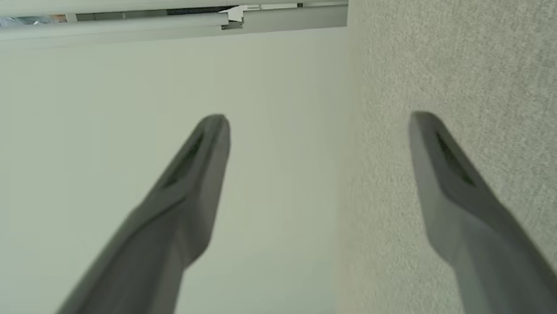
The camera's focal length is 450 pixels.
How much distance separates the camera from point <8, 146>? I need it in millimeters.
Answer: Approximately 853 mm.
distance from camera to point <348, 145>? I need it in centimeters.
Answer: 46.3 cm or so.
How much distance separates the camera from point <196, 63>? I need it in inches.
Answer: Estimated at 31.3 in.
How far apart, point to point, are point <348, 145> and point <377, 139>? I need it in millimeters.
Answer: About 104 mm, straight-line.
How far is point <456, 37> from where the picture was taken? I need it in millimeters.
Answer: Roughly 210 mm from the viewpoint.
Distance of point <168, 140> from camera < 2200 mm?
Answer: Yes
